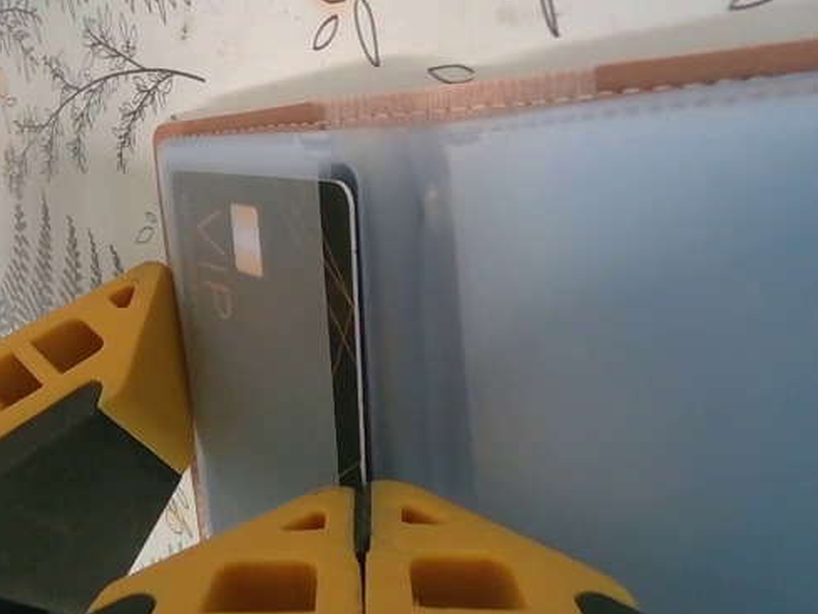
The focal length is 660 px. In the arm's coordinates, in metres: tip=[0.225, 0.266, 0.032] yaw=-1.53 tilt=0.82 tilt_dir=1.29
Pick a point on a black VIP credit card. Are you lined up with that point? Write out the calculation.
Black VIP credit card: pixel (266, 263)
Going straight down, the gripper lands at: (438, 476)
Gap right in the picture ≈ -0.026 m
Gap up in the picture ≈ 0.033 m
Picture right, in the arm's axes = (cos(yaw), sin(yaw)) = (cos(-1.53), sin(-1.53)) = (0.041, -0.999)
Picture up, in the arm's axes = (-sin(yaw), cos(yaw)) = (0.999, 0.041)
Move = gap right · picture right + gap up · picture up = -0.026 · (0.041, -0.999) + 0.033 · (0.999, 0.041) = (0.032, 0.027) m
Target = tip + move = (0.225, 0.266) + (0.032, 0.027) = (0.257, 0.293) m
Length of the move = √(0.032² + 0.027²) = 0.042 m
Lined up (within 0.02 m)? 0.042 ≥ 0.02, so no
